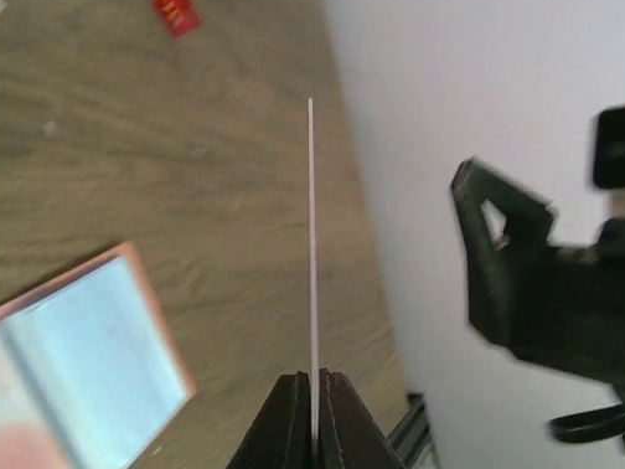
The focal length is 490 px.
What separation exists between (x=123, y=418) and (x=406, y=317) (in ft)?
1.647

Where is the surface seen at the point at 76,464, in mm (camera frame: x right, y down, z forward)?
(-112, 109, 229)

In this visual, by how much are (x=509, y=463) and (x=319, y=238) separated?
16.34 inches

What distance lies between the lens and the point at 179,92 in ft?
1.185

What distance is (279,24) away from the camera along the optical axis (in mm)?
542

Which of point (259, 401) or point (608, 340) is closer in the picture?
point (608, 340)

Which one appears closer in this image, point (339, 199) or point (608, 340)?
point (608, 340)

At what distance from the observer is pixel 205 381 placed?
1.059 feet

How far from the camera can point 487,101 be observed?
25.31 inches

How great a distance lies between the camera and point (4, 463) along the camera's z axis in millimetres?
201

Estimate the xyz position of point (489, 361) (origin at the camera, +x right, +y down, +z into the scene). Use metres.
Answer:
(0.238, 0.171, 0.655)

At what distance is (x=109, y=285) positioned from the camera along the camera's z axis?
271mm

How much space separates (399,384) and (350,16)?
1.756 feet

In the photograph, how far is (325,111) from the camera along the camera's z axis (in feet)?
1.990

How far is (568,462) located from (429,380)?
0.194 meters

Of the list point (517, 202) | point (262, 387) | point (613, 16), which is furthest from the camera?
point (613, 16)

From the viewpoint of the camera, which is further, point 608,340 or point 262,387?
point 262,387

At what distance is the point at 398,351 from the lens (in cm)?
70.9

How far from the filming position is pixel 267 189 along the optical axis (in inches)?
17.47

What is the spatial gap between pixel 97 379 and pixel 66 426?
2.8 centimetres

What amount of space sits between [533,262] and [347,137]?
0.465 metres

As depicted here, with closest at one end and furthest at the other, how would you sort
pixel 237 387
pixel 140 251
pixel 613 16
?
pixel 140 251 < pixel 237 387 < pixel 613 16

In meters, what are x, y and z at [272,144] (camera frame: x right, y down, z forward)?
(-0.039, -0.087, 0.469)
